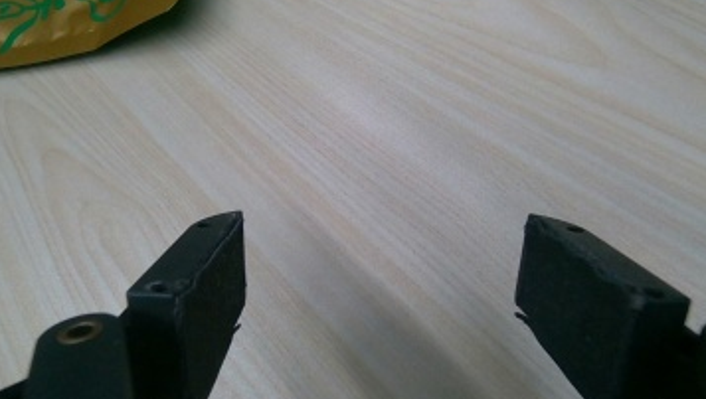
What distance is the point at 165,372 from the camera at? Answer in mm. roughly 64mm
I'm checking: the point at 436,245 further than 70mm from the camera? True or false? true
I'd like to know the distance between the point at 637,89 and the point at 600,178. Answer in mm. roughly 38mm
